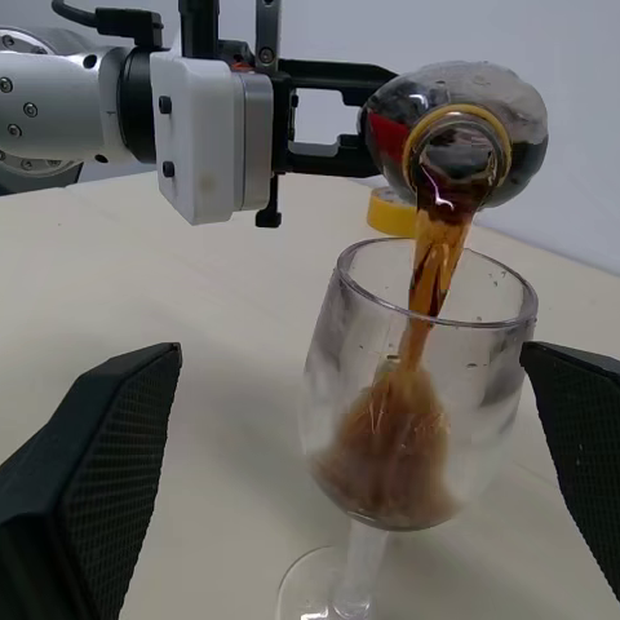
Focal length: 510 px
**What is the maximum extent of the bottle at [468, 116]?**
I'd put the bottle at [468, 116] at 57 mm.

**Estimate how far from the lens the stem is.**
It's roughly 236 mm from the lens.

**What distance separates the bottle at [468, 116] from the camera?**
It's 133 mm away.

